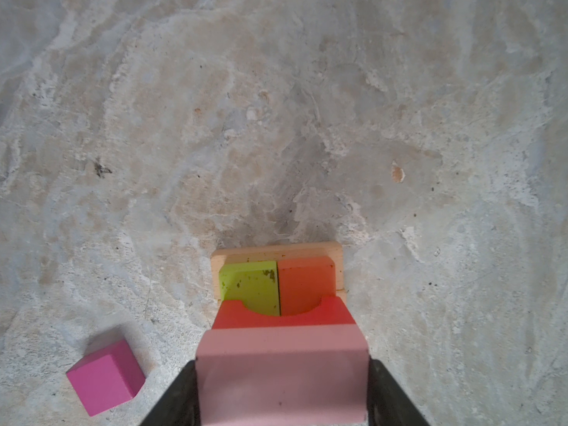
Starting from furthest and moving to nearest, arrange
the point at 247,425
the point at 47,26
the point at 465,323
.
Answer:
1. the point at 465,323
2. the point at 47,26
3. the point at 247,425

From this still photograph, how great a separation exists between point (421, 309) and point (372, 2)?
17.5 cm

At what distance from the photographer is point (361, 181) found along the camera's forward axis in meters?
0.160

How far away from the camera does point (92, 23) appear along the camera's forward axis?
147mm

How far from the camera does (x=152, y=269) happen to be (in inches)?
6.25

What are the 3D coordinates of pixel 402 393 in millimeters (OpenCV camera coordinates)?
(33, 48, 71)

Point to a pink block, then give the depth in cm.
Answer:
(280,395), 8.6 cm

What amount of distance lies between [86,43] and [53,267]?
4.79 inches

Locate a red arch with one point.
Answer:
(280, 318)

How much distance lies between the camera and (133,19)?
14.8 cm

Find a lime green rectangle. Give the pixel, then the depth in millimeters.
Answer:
(250, 286), 132 millimeters

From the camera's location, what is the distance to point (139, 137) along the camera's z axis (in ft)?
0.500

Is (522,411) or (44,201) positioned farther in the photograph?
(522,411)

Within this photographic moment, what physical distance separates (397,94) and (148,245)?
171mm

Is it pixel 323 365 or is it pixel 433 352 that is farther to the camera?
pixel 433 352

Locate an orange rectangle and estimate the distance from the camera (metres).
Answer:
(306, 282), 0.132 metres

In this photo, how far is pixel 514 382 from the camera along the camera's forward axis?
0.175m

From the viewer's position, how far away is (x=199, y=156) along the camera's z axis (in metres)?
0.155

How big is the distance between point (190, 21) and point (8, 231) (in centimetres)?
15.5

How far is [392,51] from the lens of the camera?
0.507ft

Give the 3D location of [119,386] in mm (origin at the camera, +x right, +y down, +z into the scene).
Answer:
(-97, 95, 148)
